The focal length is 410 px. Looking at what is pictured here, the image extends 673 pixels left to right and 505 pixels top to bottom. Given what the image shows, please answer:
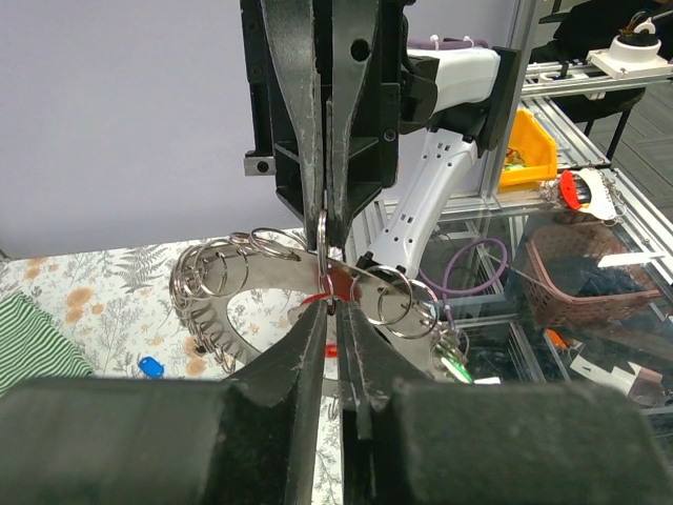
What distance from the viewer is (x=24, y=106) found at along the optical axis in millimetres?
646

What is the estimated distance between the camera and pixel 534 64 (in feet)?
3.95

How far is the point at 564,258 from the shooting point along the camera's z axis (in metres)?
0.70

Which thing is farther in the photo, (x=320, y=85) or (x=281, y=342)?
(x=320, y=85)

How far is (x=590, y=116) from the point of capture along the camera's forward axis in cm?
122.1

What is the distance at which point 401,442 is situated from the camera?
0.04m

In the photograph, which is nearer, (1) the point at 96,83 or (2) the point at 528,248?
(1) the point at 96,83

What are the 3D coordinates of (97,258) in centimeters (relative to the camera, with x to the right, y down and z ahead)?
(-47.0, 0.0, 78.8)

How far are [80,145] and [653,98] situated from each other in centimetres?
335.3

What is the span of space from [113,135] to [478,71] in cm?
59.6

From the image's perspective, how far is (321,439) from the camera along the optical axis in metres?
0.52

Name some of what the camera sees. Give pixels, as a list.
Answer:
- red tag [342, 280]

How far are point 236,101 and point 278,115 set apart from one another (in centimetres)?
54.0

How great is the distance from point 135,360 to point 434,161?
1.721ft

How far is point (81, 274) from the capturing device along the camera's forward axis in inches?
29.96

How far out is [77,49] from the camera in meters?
0.59

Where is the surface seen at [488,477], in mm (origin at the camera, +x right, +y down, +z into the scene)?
(11, 16, 29)

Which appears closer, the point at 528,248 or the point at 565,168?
the point at 528,248
